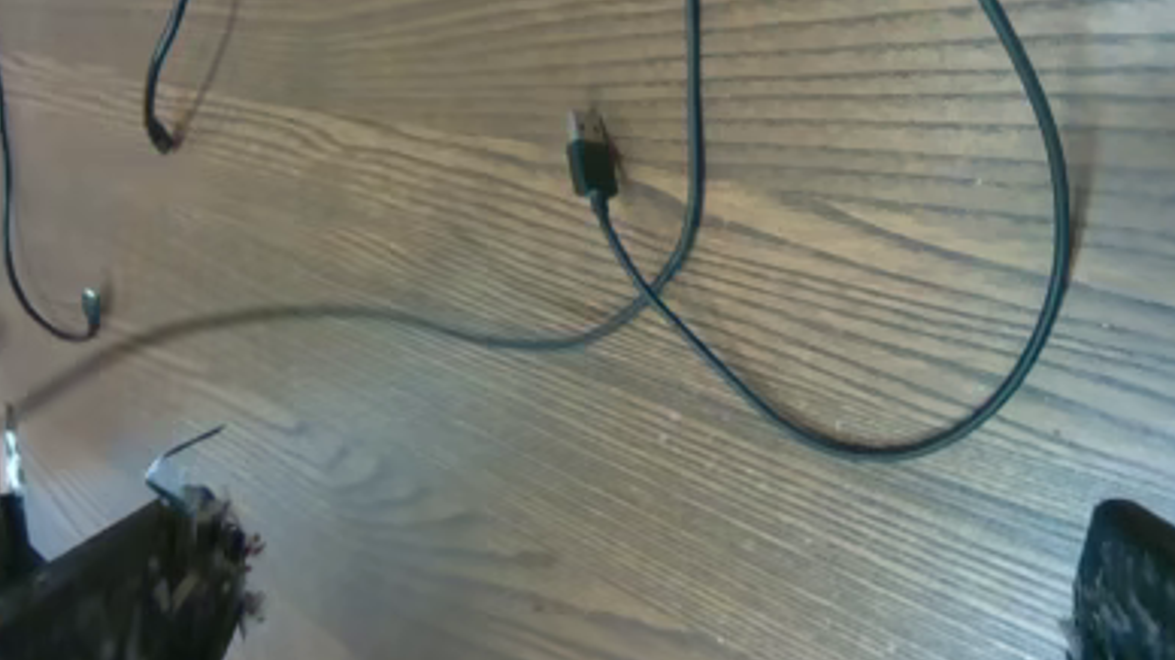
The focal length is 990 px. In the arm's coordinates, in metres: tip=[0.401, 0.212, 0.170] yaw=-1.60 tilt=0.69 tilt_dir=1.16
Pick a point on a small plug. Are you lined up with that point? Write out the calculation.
Small plug: at (592, 155)
Where the gripper would land if lowered vertically: (1131, 222)
Error right in the image ~ -0.168 m
Error up in the image ~ 0.000 m
Image right, in the arm's axes = (cos(yaw), sin(yaw)) = (cos(-1.60), sin(-1.60)) = (-0.029, -1.000)
Image up, in the arm's axes = (-sin(yaw), cos(yaw)) = (1.000, -0.029)
Move = error right * image right + error up * image up = -0.168 * (-0.029, -1.000) + 0.000 * (1.000, -0.029) = (0.005, 0.168) m
Goal = tip + move = (0.401, 0.212) + (0.005, 0.168) = (0.406, 0.380) m
Distance to move = sqrt(0.005**2 + 0.168**2) = 0.168 m
Lined up (within 0.02 m)? 0.168 >= 0.02, so no
